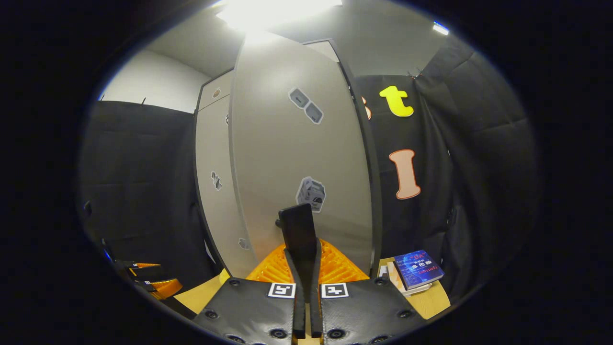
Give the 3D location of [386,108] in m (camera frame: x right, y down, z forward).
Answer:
(0.485, -0.480, 0.781)

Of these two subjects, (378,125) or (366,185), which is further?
(378,125)

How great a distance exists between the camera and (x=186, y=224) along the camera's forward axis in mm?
882

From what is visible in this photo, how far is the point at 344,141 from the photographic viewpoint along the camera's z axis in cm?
23.4

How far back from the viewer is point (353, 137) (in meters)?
0.25

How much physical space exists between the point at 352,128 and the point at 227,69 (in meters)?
0.53

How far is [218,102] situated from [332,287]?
54.5 centimetres

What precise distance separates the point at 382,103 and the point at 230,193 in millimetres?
980

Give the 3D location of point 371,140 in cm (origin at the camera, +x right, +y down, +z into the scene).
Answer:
(12.2, -7.8, 27.1)

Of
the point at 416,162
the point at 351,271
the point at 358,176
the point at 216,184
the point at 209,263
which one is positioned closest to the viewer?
the point at 351,271

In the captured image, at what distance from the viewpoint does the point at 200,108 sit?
0.40m

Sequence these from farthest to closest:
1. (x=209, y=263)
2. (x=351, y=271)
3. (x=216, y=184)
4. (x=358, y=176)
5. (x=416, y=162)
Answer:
(x=209, y=263)
(x=416, y=162)
(x=216, y=184)
(x=358, y=176)
(x=351, y=271)

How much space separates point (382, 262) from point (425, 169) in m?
0.65

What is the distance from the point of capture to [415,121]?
0.73 m

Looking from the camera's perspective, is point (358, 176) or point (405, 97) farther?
point (405, 97)

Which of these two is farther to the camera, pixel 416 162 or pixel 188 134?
pixel 188 134

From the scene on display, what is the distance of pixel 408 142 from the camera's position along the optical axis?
2.453ft

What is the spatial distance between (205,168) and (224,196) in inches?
4.66

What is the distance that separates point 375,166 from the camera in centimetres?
27.0

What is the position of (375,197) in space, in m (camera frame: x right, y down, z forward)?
(0.131, 0.047, 0.276)

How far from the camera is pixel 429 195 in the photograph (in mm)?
704

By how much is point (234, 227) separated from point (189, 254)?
3.312 feet

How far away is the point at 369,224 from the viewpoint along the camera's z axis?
10.86 inches
